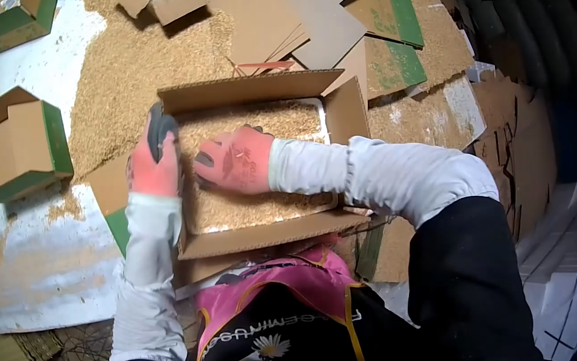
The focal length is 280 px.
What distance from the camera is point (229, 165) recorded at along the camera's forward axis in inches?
12.21

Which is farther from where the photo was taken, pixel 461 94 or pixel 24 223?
pixel 461 94

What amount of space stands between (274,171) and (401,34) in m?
0.594

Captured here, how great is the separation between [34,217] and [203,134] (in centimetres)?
57.8

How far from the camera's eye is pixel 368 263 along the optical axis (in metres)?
1.263

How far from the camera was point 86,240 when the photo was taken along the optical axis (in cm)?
53.0

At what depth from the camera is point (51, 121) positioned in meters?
0.461

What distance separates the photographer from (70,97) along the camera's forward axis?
524 mm

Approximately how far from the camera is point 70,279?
51.2 centimetres

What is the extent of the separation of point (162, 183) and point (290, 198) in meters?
0.212

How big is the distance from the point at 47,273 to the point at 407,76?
110.6 centimetres

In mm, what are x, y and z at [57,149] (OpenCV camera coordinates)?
(-527, -58, 468)

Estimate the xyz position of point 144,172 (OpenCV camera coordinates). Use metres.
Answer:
(-0.144, -0.006, 0.250)

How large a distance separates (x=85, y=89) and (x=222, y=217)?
1.643ft

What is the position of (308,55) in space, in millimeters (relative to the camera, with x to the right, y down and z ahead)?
(55, -280, 582)

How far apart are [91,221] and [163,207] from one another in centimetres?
45.1

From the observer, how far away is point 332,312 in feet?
0.830

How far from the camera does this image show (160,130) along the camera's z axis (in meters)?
0.273

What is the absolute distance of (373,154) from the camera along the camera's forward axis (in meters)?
0.298
